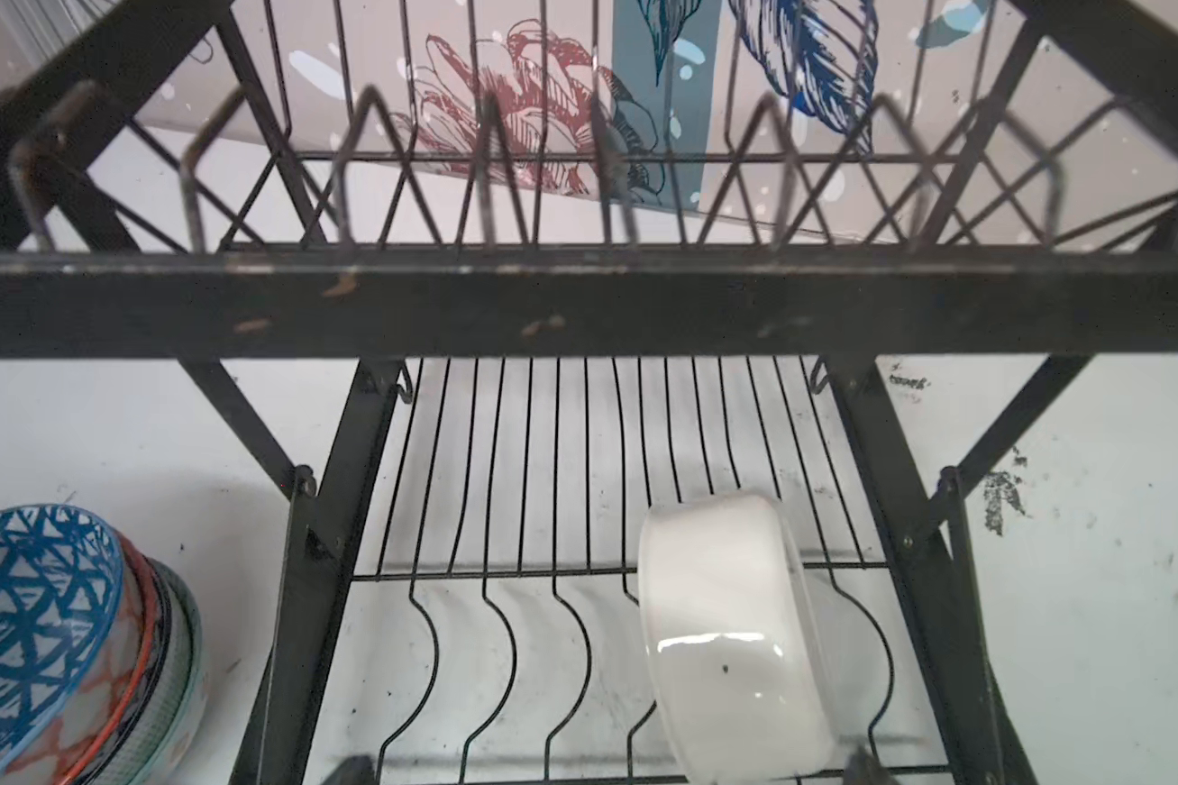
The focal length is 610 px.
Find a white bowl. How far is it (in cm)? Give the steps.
Pixel: (731, 653)
Edge pixels: (646, 658), (813, 624)
Size in pixels = √((813 - 646)² + (658 - 624)²) = 170 px
True size ≈ 5.8 cm
Distance = focal length · true size / size in pixels = 610 · 5.8 / 170 = 20.8 cm
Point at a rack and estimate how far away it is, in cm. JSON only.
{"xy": [591, 297], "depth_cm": 9.8}
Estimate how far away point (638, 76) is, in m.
0.505
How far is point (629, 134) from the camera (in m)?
0.538
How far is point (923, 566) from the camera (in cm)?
28.6
